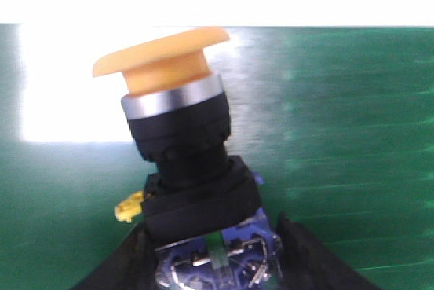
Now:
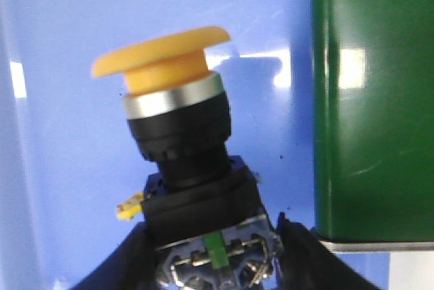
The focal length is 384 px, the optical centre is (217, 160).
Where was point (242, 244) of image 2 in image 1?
moved
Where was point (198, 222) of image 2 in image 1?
moved
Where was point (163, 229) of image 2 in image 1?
moved
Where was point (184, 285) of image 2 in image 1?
moved
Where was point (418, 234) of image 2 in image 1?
out of view
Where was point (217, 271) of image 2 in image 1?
moved
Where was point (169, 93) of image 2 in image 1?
moved
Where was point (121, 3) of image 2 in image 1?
out of view
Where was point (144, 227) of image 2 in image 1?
on the gripper
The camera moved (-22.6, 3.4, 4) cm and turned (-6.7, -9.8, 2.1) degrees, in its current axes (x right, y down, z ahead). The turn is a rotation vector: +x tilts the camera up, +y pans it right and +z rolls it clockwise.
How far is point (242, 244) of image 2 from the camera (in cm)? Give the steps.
Match in image 1: it moved, so can't triangulate
Estimated depth ≈ 11.4 cm
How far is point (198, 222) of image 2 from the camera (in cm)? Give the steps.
Match in image 1: it moved, so can't triangulate
Estimated depth ≈ 11.2 cm
